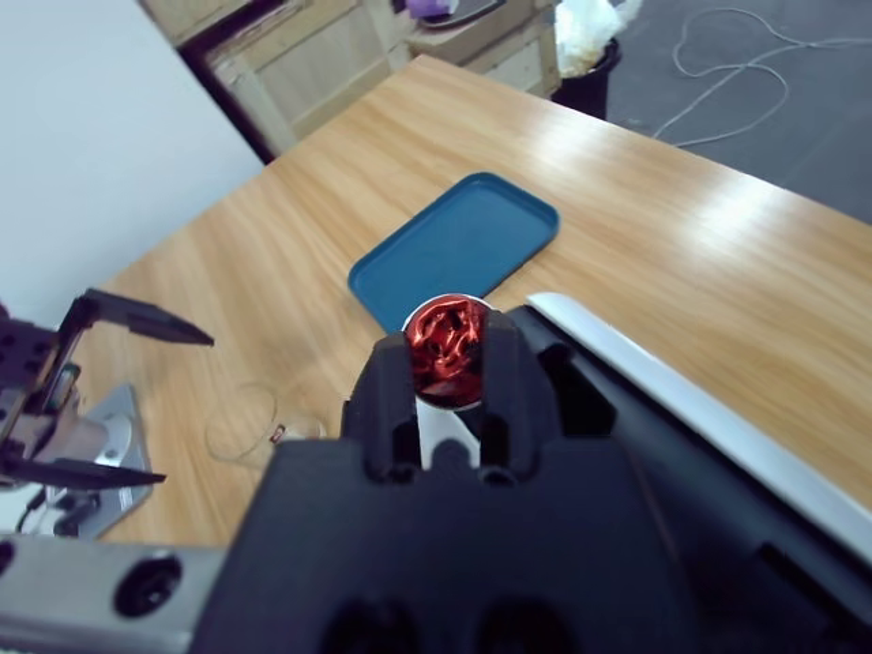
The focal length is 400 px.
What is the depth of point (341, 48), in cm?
92.0
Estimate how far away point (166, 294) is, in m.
0.65
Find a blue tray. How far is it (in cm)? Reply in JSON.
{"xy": [477, 235], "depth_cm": 49.9}
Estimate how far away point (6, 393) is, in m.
0.22
